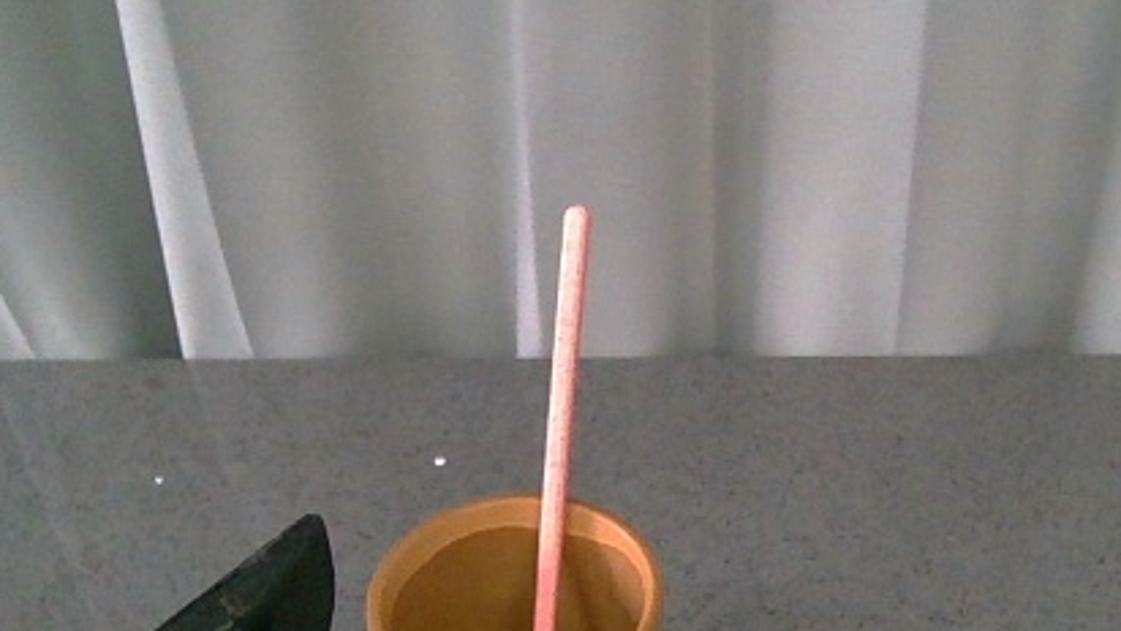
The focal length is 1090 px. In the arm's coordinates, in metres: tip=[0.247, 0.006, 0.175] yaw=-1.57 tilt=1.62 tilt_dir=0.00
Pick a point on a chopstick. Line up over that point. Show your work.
Chopstick: at (561, 428)
Spot straight below the gripper: below the image
Offset right in the image ≈ -0.042 m
Offset up in the image ≈ 0.195 m
Image right, in the arm's axes = (cos(yaw), sin(yaw)) = (cos(-1.57), sin(-1.57)) = (0.001, -1.000)
Image up, in the arm's axes = (-sin(yaw), cos(yaw)) = (1.000, 0.001)
Move = offset right × image right + offset up × image up = -0.042 × (0.001, -1.000) + 0.195 × (1.000, 0.001) = (0.195, 0.042) m
Goal = tip + move = (0.247, 0.006) + (0.195, 0.042) = (0.442, 0.048) m
Length of the move = √(0.195² + 0.042²) = 0.199 m
Lined up to begin with (within 0.02 m)? 0.199 ≥ 0.02, so no
